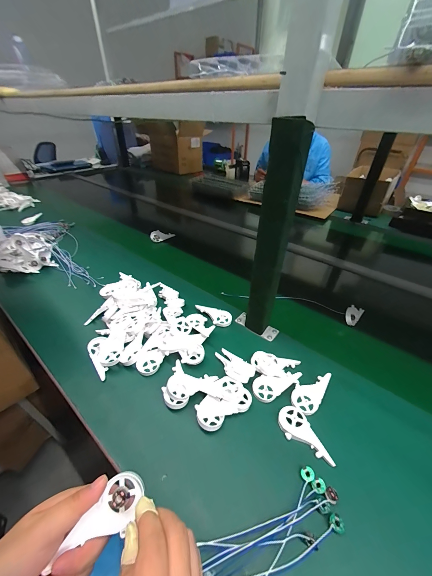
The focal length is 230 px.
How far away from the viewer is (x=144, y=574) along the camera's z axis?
0.165 m

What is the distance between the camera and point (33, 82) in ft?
3.044

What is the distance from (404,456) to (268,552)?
24.9 cm

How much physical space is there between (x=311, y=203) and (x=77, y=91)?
101.4 cm

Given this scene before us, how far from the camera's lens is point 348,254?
123.7cm

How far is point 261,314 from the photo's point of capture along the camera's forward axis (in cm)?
52.2

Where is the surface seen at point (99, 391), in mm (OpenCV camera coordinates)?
(-213, 190, 425)

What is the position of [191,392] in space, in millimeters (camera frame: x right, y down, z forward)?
(-43, 187, 416)

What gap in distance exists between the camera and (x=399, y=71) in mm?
250

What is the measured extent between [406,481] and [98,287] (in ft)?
2.422

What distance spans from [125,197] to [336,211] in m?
1.341

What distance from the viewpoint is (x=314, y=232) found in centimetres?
132.0

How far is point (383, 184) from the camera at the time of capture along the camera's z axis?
106.1cm

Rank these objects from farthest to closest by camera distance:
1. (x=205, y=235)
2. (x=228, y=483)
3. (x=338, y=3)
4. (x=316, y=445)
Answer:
1. (x=205, y=235)
2. (x=316, y=445)
3. (x=228, y=483)
4. (x=338, y=3)

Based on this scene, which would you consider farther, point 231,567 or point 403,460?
point 403,460

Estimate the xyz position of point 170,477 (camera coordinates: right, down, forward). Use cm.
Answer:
(-6.5, 26.8, 32.9)

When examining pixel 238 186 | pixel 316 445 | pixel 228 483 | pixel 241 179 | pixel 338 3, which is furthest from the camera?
pixel 241 179

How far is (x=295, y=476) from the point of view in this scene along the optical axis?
12.89 inches

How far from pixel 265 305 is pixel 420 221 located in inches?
37.07

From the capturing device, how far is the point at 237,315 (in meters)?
0.582

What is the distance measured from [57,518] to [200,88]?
1.962ft

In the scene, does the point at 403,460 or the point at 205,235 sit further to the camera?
the point at 205,235

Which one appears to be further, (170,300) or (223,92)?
(170,300)
